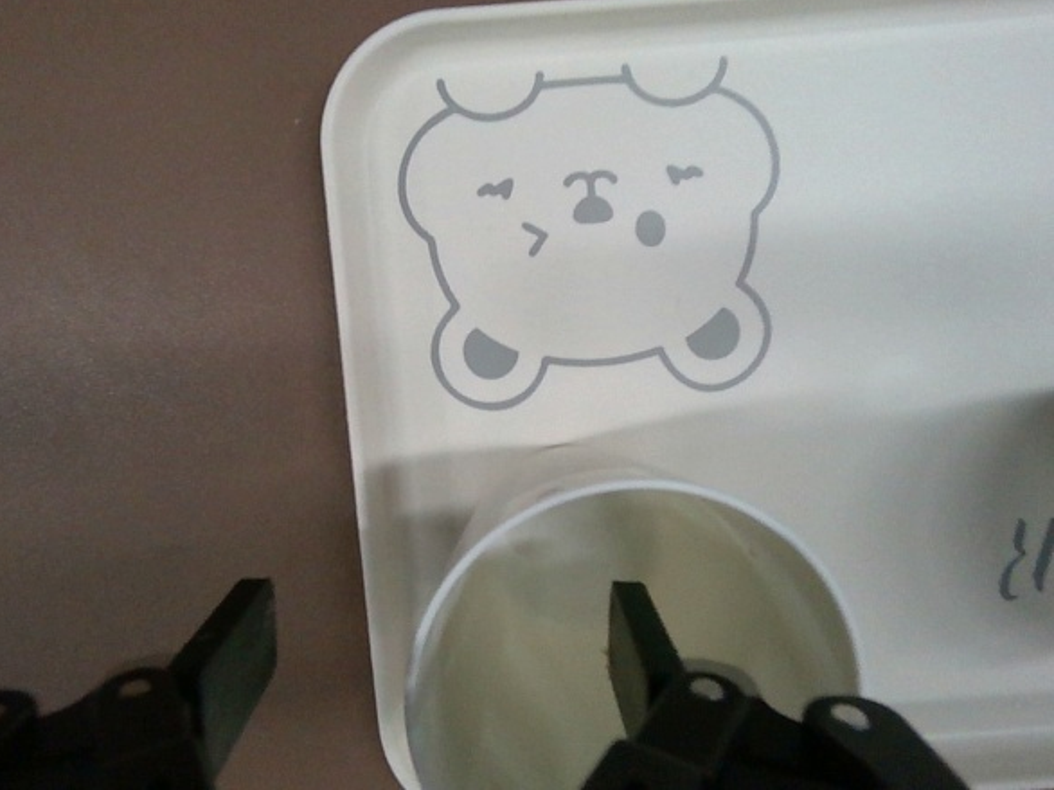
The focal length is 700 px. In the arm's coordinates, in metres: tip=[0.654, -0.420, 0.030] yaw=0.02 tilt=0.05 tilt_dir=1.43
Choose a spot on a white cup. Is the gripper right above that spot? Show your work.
White cup: pixel (511, 709)
Spot straight below the gripper: (440, 629)
Error right in the picture ≈ 0.016 m
Error up in the picture ≈ -0.016 m
Picture right, in the arm's axes = (cos(yaw), sin(yaw)) = (cos(0.02), sin(0.02)) = (1.000, 0.020)
Picture up, in the arm's axes = (-sin(yaw), cos(yaw)) = (-0.020, 1.000)
Move = error right × picture right + error up × picture up = 0.016 × (1.000, 0.020) + (-0.016) × (-0.020, 1.000) = (0.016, -0.016) m
New position = tip + move = (0.654, -0.420) + (0.016, -0.016) = (0.670, -0.436) m
Distance to move = √(0.016² + (-0.016)²) = 0.023 m
Lined up (within 0.02 m)? 0.023 ≥ 0.02, so no
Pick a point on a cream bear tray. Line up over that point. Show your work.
Cream bear tray: pixel (716, 236)
Spot straight below the gripper: (440, 629)
Error right in the picture ≈ 0.076 m
Error up in the picture ≈ 0.096 m
Picture right, in the arm's axes = (cos(yaw), sin(yaw)) = (cos(0.02), sin(0.02)) = (1.000, 0.020)
Picture up, in the arm's axes = (-sin(yaw), cos(yaw)) = (-0.020, 1.000)
Move = error right × picture right + error up × picture up = 0.076 × (1.000, 0.020) + 0.096 × (-0.020, 1.000) = (0.074, 0.098) m
New position = tip + move = (0.654, -0.420) + (0.074, 0.098) = (0.728, -0.322) m
Distance to move = √(0.074² + 0.098²) = 0.123 m
Lined up before moving (within 0.02 m)? 0.123 ≥ 0.02, so no
